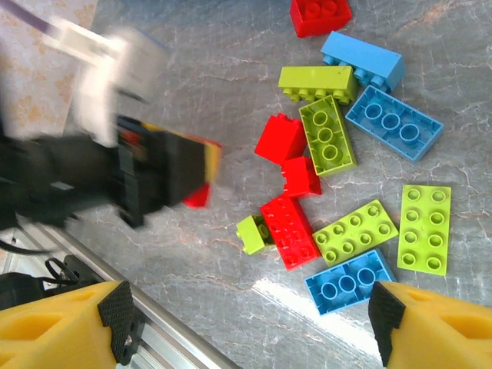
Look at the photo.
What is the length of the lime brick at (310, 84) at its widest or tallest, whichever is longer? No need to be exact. approx. 0.07 metres
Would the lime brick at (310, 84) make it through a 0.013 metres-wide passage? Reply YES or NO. NO
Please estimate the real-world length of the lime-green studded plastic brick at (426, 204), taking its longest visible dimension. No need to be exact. approx. 0.06 metres
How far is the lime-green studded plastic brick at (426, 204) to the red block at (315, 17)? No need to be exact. approx. 0.19 metres
